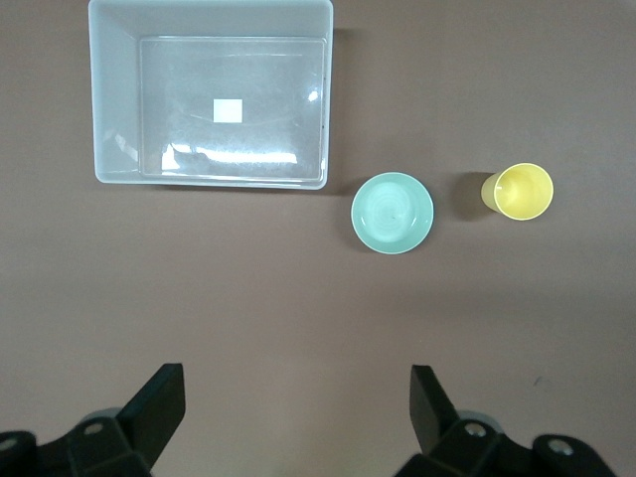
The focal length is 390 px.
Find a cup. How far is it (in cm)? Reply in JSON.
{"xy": [520, 193], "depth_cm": 57.7}
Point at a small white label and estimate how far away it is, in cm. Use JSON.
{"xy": [229, 109], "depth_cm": 60.1}
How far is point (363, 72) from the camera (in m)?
0.58
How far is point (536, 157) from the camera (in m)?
0.58
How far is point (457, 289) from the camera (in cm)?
61.8
